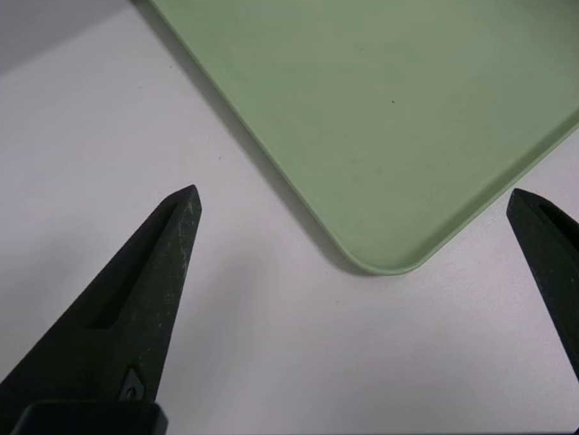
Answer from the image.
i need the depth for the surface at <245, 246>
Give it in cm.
24 cm
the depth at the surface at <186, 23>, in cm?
25 cm
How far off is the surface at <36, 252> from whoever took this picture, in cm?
22 cm
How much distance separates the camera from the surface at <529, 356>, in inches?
10 in
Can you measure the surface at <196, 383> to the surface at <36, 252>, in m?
0.11 m
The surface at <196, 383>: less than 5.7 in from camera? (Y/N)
N
